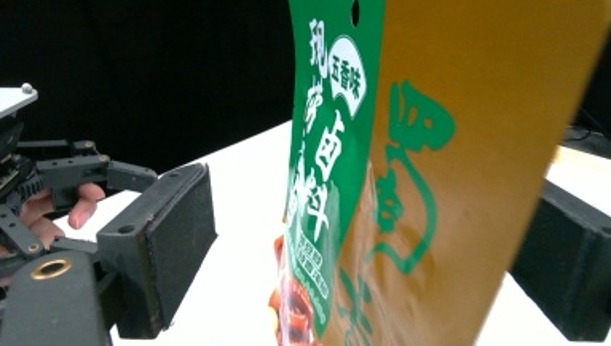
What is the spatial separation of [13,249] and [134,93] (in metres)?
0.860

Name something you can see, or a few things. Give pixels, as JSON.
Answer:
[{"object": "green packet", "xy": [329, 176]}]

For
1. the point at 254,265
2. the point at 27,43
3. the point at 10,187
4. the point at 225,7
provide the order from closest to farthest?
the point at 10,187 → the point at 254,265 → the point at 27,43 → the point at 225,7

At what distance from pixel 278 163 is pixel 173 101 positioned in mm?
693

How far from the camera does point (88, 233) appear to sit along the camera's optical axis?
0.394 metres

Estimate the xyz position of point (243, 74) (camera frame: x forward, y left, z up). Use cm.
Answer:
(112.9, 20.1, 32.2)

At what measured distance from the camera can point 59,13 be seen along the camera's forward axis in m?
0.825

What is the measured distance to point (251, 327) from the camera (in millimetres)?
281

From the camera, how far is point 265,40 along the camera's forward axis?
113.0 centimetres

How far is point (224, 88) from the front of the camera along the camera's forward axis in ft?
3.643

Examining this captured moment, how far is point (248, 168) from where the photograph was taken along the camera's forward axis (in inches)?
18.61

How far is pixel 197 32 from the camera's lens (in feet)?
3.301

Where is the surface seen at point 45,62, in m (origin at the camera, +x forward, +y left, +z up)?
(0.846, 0.627, 0.266)

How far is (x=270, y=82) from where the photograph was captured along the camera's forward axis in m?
1.194

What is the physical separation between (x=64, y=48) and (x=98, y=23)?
0.101 metres

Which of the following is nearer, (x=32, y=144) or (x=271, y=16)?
(x=32, y=144)

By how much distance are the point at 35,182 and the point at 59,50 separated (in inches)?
30.57

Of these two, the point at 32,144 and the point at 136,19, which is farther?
the point at 136,19
